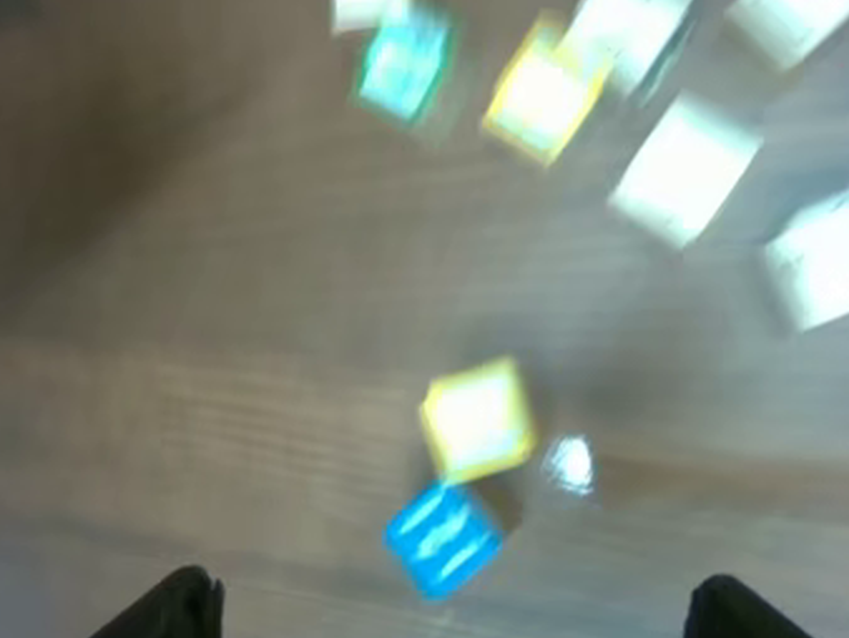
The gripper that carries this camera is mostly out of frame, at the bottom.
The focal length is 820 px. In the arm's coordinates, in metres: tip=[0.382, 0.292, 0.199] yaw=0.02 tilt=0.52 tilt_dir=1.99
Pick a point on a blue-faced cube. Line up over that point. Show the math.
Blue-faced cube: pixel (445, 541)
Going straight down, the gripper lands at: (600, 441)
Offset right in the picture ≈ -0.050 m
Offset up in the picture ≈ -0.032 m
Picture right, in the arm's axes = (cos(yaw), sin(yaw)) = (cos(0.02), sin(0.02)) = (1.000, 0.020)
Picture up, in the arm's axes = (-sin(yaw), cos(yaw)) = (-0.020, 1.000)
Move = offset right × picture right + offset up × picture up = -0.050 × (1.000, 0.020) + (-0.032) × (-0.020, 1.000) = (-0.049, -0.033) m
Goal = tip + move = (0.382, 0.292) + (-0.049, -0.033) = (0.333, 0.259) m
Length of the move = √((-0.049)² + (-0.033)²) = 0.059 m
Already lined up (within 0.02 m)? 0.059 ≥ 0.02, so no
